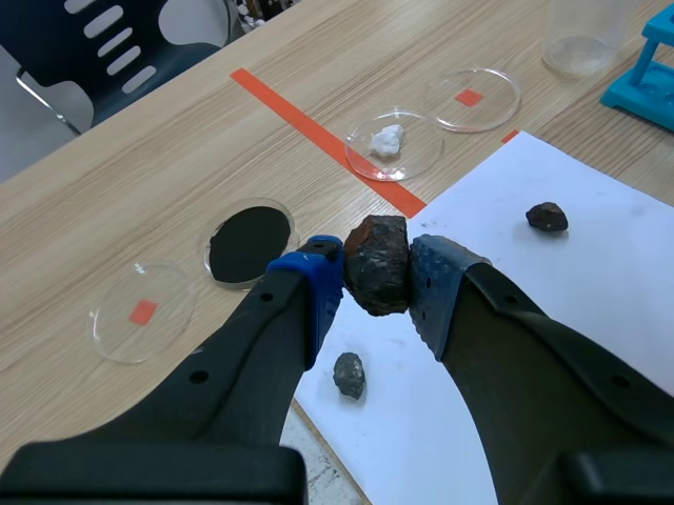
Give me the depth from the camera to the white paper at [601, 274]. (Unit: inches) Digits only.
11.3
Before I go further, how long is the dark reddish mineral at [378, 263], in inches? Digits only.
1.4
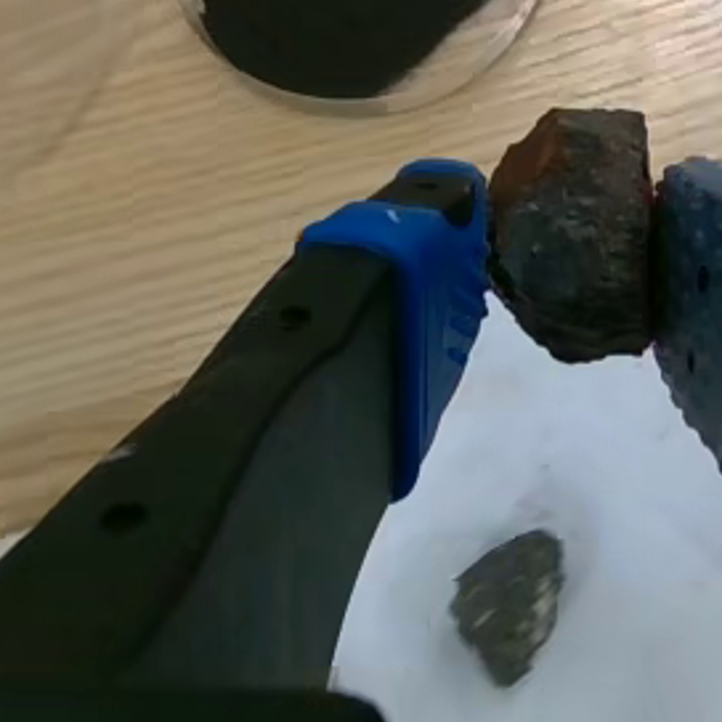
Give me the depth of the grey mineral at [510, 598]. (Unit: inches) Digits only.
7.5
